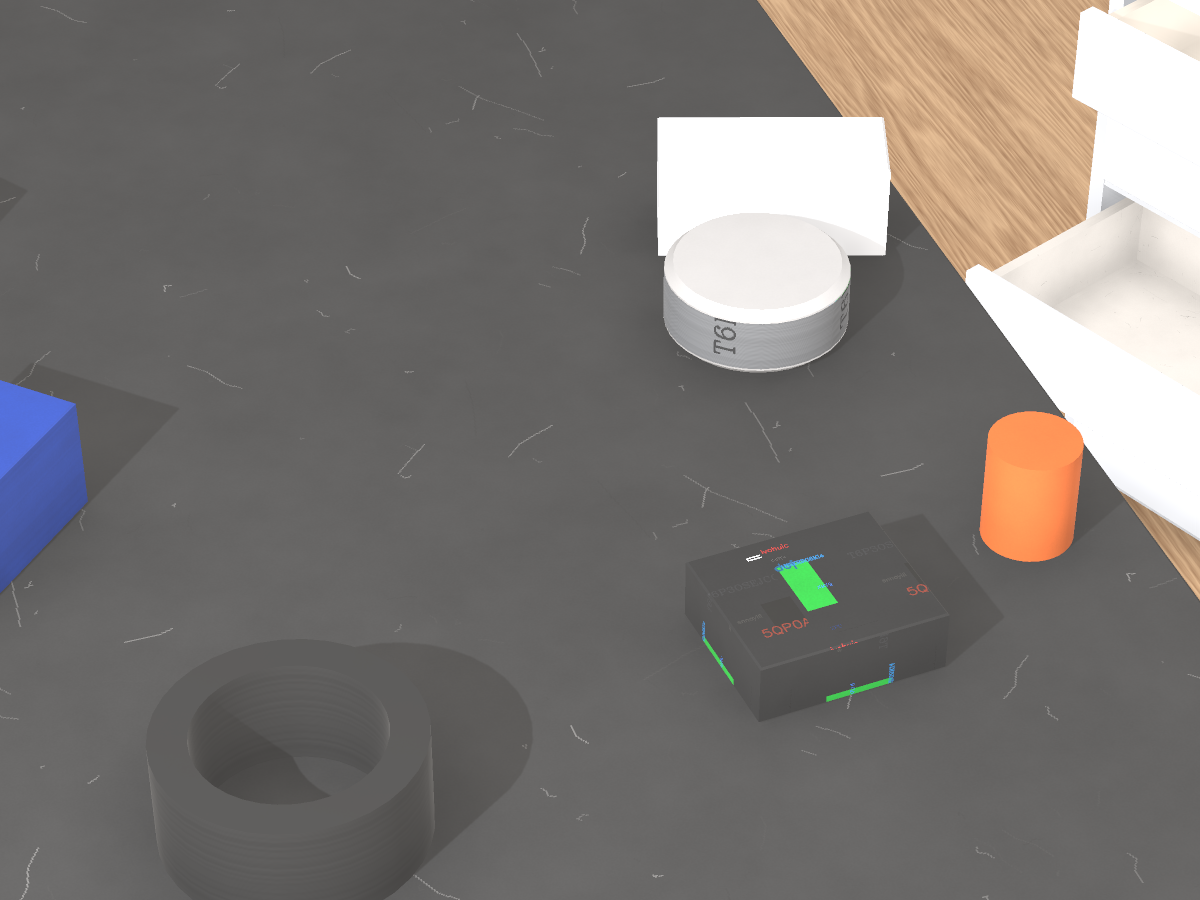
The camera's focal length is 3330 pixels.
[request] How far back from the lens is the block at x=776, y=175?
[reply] 1.55 m
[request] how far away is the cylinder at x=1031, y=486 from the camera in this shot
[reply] 1.37 m
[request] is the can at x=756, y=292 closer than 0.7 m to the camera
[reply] no
